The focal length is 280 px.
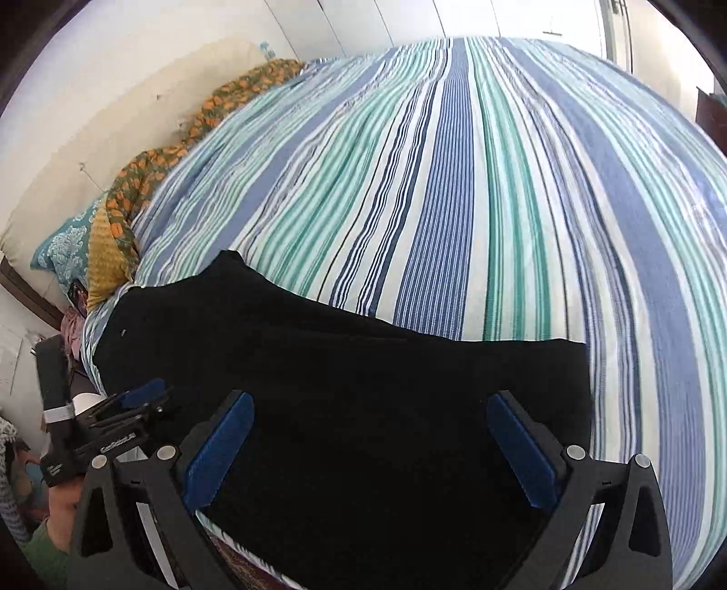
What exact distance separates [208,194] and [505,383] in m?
0.634

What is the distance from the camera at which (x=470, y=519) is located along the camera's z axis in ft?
0.339

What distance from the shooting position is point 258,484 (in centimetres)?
14.2

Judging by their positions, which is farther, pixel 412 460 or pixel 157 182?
pixel 157 182

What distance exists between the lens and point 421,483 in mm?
123

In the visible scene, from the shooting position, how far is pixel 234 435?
0.292ft

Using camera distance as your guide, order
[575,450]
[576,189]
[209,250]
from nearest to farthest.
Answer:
[575,450], [576,189], [209,250]

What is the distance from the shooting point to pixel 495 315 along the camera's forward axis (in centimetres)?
18.7

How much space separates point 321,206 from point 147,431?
31.3 cm

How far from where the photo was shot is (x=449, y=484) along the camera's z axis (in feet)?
0.387

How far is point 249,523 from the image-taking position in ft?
0.416

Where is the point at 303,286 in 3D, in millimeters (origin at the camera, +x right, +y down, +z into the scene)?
(-63, -23, 269)

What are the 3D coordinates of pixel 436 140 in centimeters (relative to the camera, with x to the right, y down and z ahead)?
(9.3, -22.9, 32.2)

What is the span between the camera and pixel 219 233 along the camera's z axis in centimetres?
39.8

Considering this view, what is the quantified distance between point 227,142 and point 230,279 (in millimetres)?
624

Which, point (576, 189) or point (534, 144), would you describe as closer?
point (576, 189)

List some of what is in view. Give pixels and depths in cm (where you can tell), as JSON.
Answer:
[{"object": "teal pillow", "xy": [64, 250]}, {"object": "pants", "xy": [364, 386], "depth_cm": 16.6}]

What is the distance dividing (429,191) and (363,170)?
0.116m
